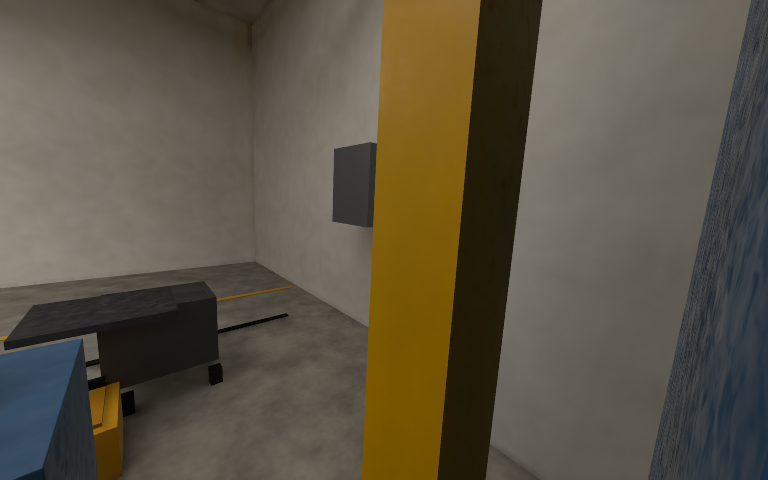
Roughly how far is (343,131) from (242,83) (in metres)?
3.475

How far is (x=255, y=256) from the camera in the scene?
5.904m

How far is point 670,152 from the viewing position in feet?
3.458

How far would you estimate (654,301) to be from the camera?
111.1 centimetres

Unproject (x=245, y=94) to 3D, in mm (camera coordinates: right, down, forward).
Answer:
(-2687, -2823, 5355)

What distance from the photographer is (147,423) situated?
1705 mm

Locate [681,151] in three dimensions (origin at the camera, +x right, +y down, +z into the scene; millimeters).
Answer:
(1113, -331, 1033)

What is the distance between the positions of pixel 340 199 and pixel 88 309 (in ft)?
5.965

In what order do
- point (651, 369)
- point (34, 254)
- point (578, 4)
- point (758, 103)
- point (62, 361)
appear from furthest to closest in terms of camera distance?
point (34, 254) > point (578, 4) > point (651, 369) > point (62, 361) > point (758, 103)

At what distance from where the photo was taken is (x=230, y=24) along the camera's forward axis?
503.7 centimetres

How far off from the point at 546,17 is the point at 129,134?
5.699m

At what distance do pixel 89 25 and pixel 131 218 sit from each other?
2.761m

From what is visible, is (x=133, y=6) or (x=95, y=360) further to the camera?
(x=133, y=6)

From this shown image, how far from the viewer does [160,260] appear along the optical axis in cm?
483.2

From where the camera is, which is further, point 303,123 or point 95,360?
point 303,123

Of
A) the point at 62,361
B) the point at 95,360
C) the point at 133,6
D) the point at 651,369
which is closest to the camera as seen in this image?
the point at 62,361

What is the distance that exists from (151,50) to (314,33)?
2.907 m

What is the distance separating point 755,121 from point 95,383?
2.566m

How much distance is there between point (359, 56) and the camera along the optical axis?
2.967 m

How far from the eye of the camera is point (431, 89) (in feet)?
1.285

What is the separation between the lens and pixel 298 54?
396.8cm

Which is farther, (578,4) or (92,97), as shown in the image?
(92,97)

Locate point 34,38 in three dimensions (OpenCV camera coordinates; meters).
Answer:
(-4.592, -2.648, 3.627)
